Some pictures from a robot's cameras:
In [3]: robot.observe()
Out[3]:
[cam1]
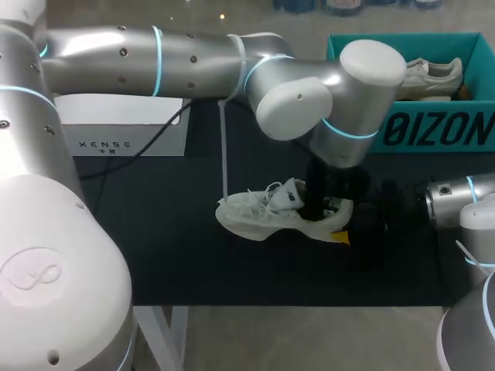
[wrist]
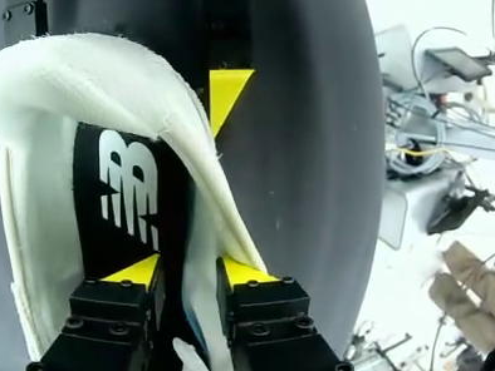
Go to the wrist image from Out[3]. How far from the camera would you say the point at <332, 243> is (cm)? 19.7 centimeters.
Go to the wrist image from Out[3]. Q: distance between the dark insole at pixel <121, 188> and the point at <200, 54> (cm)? 8.8 centimeters.
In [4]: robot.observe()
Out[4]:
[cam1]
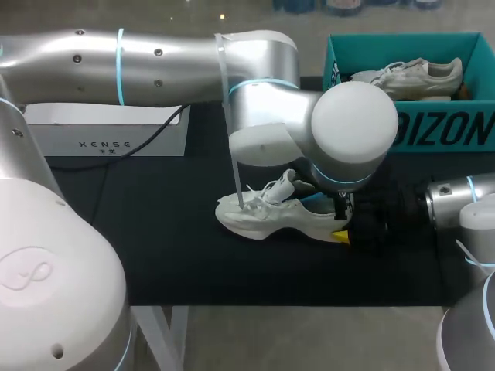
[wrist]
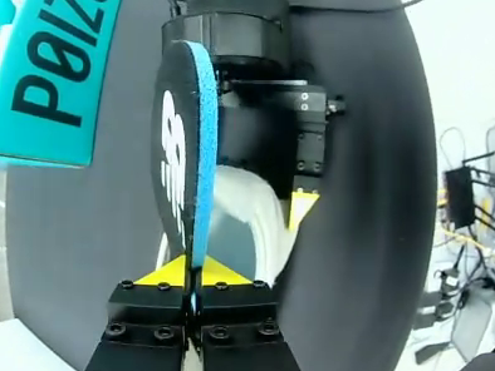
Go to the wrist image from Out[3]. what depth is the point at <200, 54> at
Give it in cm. 13.8 centimeters.
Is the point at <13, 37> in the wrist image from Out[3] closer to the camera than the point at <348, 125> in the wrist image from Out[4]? Yes.
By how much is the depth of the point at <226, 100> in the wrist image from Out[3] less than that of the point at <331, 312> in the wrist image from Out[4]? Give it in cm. 10.5 centimeters.
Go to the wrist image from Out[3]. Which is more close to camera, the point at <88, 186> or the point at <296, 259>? The point at <88, 186>.
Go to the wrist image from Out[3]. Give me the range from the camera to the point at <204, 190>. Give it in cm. 9.4 centimeters.
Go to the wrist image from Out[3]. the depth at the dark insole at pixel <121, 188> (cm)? 11.5 centimeters.
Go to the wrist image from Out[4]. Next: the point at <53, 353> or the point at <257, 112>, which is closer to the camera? The point at <257, 112>.
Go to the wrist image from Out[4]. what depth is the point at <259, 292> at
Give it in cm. 8.9 centimeters.
